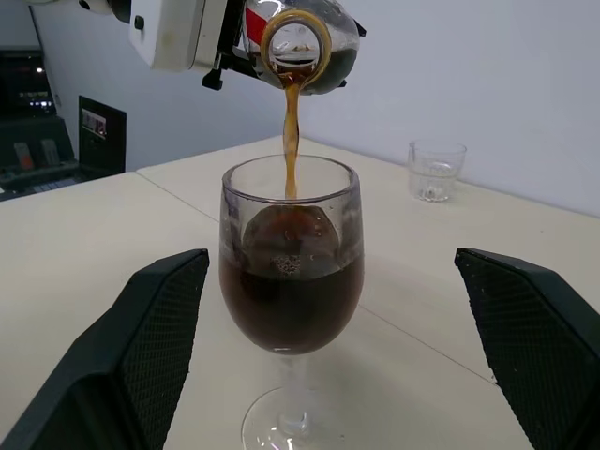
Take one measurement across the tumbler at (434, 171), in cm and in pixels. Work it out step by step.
Actual size ≈ 7.0 cm
Opposite edges: (409, 169), (458, 174)
Size in the image = √((458 - 409)² + (174 - 169)²) = 49 px
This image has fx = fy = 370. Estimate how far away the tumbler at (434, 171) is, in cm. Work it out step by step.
Distance from the camera = focal length × actual size / size in the image = 370 × 7.0 / 49 = 52.9 cm
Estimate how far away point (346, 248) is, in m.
0.16
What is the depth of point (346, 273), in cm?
15.9
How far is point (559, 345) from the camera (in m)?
0.06
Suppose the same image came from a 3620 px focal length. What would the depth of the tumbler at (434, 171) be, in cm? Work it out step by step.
Distance from the camera = focal length × actual size / size in the image = 3620 × 7.0 / 49 = 517.1 cm
